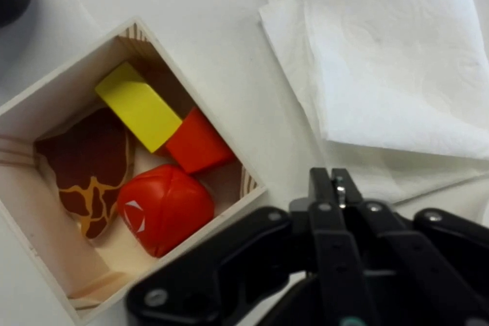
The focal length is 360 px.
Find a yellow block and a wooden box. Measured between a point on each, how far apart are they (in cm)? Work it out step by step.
Yellow block: pixel (133, 100), depth ≈ 23.8 cm
Wooden box: pixel (90, 270), depth ≈ 23.1 cm
Offset in the image plane ≈ 11.4 cm
Depth offset = 23.8 − 23.1 = 0.7 cm
Distance = √(offset in the image plane² + depth offset²) = √(11.4² + 0.7²) = 11.4 cm
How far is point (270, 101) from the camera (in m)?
0.271
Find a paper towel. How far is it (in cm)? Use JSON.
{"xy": [394, 175], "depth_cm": 25.9}
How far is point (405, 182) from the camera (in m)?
0.259
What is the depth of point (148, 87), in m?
0.240
